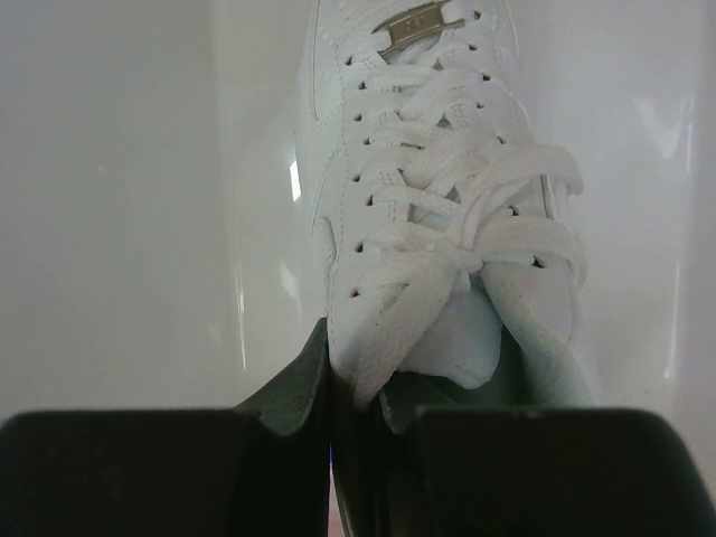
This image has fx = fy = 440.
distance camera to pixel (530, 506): 3.0cm.
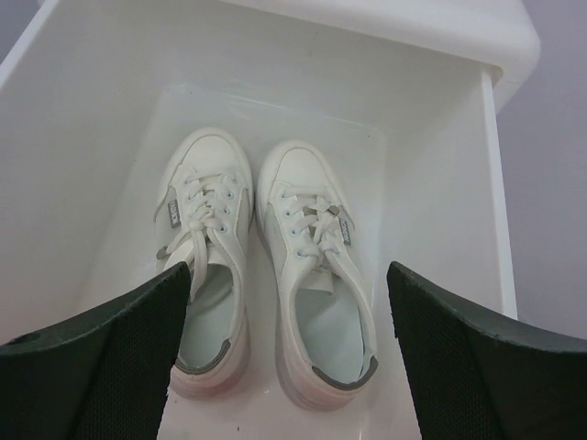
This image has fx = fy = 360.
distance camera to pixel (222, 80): 38.7cm.
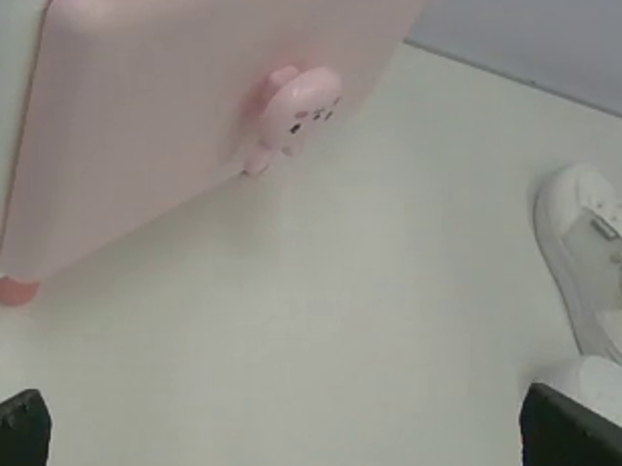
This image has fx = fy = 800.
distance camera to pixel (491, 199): 76.2cm.
